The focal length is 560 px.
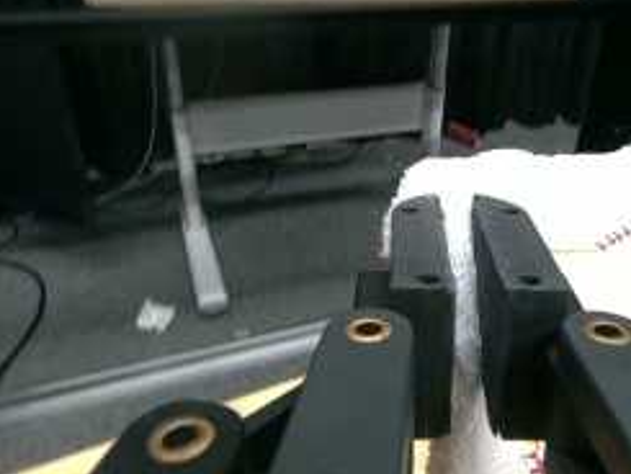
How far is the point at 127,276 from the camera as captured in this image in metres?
1.54

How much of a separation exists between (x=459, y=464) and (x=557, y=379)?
20 millimetres

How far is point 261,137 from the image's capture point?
5.308 feet

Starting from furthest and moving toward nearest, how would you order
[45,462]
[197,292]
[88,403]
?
[197,292] → [88,403] → [45,462]

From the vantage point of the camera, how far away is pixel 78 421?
1174 mm

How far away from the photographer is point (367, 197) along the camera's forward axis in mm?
1845

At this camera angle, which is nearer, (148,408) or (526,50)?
(148,408)

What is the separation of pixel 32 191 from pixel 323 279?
777mm

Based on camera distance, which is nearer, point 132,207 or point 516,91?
point 132,207

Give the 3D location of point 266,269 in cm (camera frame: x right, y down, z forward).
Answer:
(-12.5, 8.5, 154.0)

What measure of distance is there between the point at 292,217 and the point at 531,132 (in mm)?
1206

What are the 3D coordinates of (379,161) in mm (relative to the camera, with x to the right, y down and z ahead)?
(243, -283, 2066)

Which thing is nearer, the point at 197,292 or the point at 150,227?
the point at 197,292

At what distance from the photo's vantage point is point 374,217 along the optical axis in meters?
1.75

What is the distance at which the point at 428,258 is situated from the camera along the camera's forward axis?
82 mm

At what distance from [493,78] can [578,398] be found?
2.33m

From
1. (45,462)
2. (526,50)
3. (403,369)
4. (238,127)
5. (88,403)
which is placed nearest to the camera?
(403,369)

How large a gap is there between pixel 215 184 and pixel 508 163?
6.117 feet

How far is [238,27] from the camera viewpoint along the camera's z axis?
887 millimetres

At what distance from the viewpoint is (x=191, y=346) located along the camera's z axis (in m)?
1.32

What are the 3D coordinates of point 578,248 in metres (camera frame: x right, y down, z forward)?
(0.052, 0.002, 0.104)

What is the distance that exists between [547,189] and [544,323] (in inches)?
1.88

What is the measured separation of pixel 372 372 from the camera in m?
0.06
